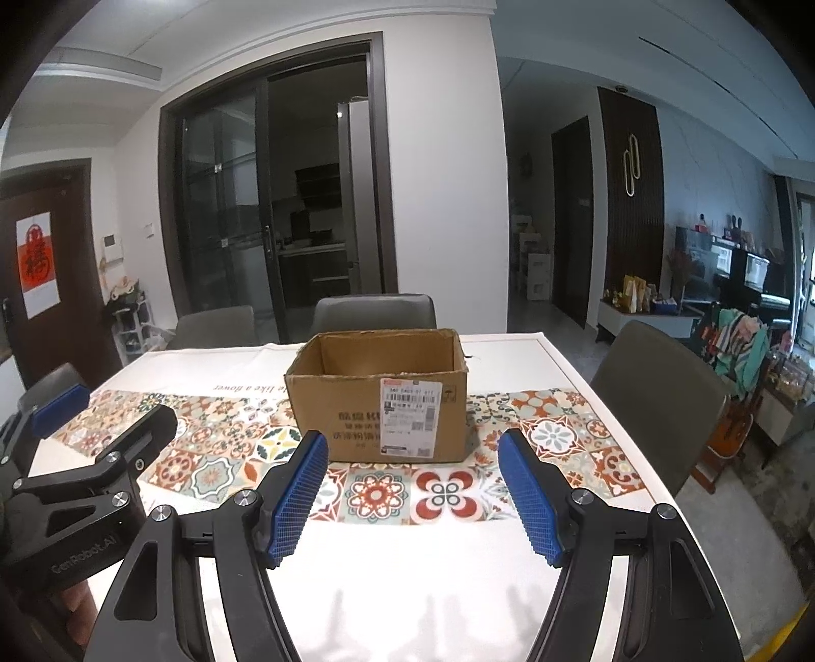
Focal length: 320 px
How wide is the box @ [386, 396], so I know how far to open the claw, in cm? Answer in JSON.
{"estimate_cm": 22.5}
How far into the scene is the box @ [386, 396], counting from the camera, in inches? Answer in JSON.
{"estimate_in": 14.8}
